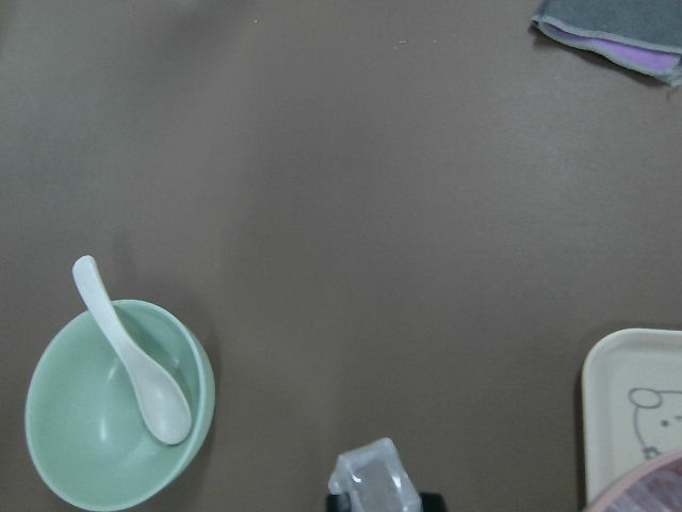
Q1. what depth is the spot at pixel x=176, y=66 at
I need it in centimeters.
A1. 47 cm or so.

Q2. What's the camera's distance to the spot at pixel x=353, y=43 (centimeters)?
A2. The camera is 44 cm from the spot at pixel x=353, y=43.

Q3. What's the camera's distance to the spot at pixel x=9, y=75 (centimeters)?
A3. Maybe 52 cm.

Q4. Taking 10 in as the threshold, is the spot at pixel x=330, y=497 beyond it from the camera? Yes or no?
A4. no

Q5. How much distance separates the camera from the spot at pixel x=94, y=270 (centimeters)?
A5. I'd say 34 cm.

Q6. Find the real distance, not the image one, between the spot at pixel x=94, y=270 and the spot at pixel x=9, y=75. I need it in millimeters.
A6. Around 327 mm, point to point.

